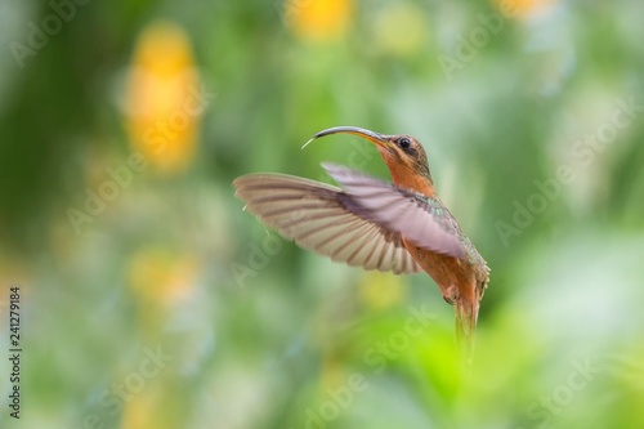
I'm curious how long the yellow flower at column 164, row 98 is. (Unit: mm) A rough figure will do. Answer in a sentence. It comes to about 105 millimetres.
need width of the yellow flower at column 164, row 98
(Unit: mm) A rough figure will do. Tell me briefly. Around 52 millimetres across.
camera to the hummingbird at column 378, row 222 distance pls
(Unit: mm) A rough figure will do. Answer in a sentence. The depth is 502 millimetres.
